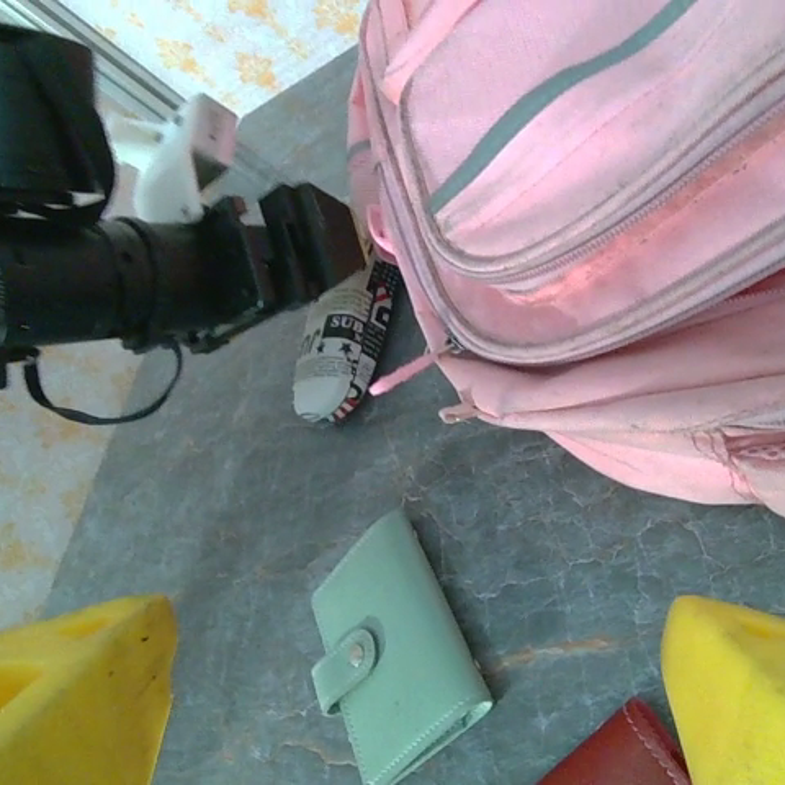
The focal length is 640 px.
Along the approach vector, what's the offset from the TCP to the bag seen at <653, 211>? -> 12.7 cm
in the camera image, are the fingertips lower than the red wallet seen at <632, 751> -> no
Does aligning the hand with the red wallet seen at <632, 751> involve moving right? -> yes
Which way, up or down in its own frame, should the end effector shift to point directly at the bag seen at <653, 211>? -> up
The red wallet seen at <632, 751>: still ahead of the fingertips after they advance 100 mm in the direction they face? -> no
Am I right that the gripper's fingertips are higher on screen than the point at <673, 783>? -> yes
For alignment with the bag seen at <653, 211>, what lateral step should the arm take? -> right: 7.0 cm
